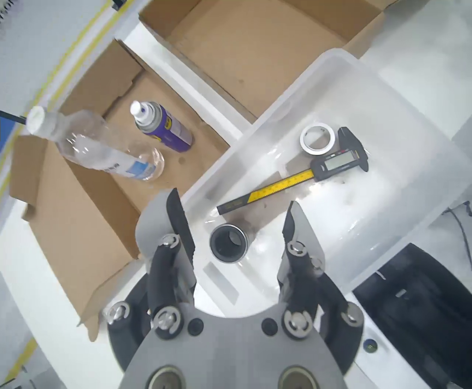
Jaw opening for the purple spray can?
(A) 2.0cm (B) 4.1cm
B
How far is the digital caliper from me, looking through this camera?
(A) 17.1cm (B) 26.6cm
B
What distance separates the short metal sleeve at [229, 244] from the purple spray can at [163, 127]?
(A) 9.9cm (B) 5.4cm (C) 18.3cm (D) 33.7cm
C
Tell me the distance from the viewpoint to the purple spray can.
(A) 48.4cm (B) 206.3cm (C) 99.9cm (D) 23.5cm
D
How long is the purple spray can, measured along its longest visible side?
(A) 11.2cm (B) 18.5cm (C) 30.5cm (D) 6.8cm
A
